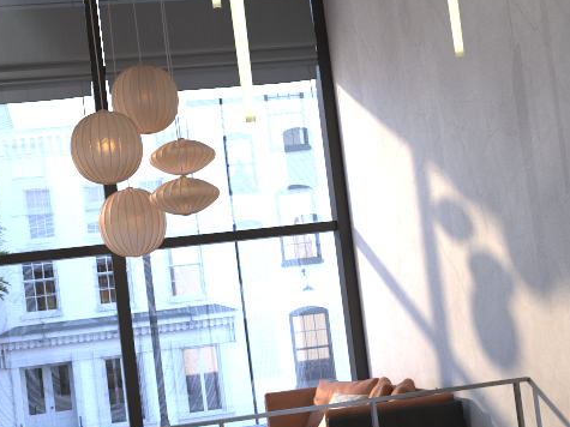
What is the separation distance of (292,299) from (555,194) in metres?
3.95

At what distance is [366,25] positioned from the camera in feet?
25.0

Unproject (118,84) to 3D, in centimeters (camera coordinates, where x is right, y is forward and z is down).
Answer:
(-113, 726, -87)

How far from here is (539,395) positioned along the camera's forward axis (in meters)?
5.30

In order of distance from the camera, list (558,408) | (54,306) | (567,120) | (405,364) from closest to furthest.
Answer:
(567,120), (558,408), (405,364), (54,306)

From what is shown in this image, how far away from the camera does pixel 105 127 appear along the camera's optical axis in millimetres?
6747

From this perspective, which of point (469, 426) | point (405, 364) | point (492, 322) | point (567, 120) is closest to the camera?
point (567, 120)

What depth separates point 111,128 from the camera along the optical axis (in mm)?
6750

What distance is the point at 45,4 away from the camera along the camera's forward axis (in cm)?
834

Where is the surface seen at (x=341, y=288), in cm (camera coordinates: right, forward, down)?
(46, 867, 61)

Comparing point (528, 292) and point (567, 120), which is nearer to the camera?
point (567, 120)

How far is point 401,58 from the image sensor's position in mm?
6934

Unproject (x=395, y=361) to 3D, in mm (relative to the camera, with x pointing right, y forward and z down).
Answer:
(804, 7711, 1080)

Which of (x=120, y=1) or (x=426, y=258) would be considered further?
(x=120, y=1)

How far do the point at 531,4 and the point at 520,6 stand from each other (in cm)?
12

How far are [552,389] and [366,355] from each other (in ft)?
11.2

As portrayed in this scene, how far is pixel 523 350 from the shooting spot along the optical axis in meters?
5.44

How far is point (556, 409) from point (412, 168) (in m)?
2.24

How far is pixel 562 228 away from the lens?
16.1ft

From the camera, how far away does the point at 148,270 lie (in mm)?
8434

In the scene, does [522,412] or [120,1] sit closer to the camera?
[522,412]

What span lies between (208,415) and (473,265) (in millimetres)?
3174

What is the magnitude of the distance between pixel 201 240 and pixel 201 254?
0.18 metres
